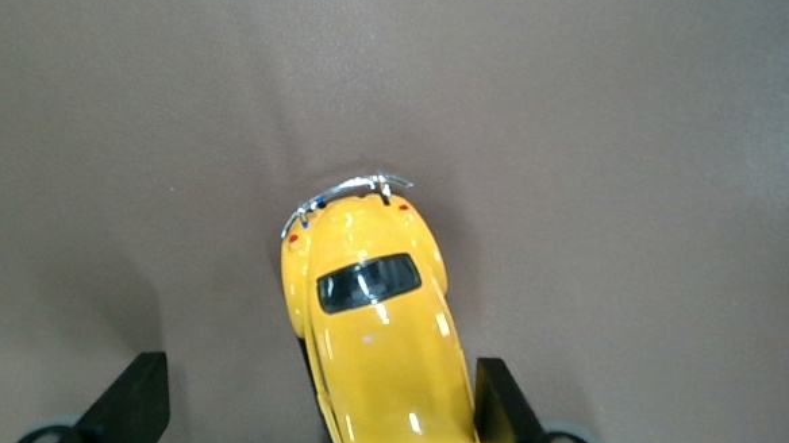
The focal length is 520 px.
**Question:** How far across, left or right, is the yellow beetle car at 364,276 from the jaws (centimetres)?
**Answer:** Right: 1.2 cm

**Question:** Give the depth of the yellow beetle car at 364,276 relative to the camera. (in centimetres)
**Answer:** Approximately 13.6 cm

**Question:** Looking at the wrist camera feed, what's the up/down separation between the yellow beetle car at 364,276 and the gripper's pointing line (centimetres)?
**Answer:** Up: 3.7 cm

